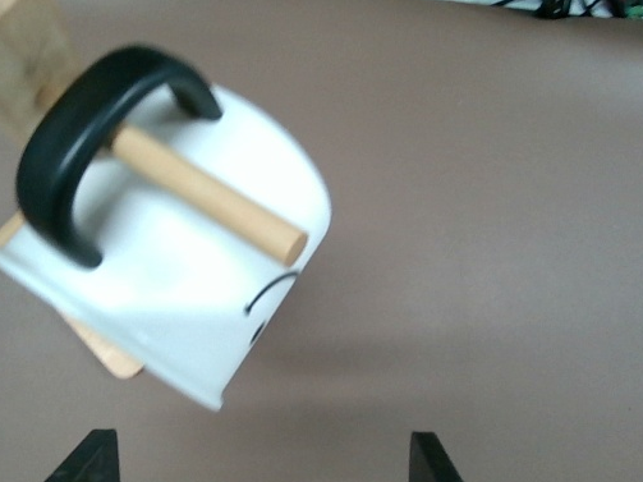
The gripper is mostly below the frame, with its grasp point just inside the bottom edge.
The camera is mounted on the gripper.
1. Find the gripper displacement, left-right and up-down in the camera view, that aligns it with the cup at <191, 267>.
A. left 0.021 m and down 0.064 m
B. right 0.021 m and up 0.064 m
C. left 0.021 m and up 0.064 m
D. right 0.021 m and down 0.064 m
C
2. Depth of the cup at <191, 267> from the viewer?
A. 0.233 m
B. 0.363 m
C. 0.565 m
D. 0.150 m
D
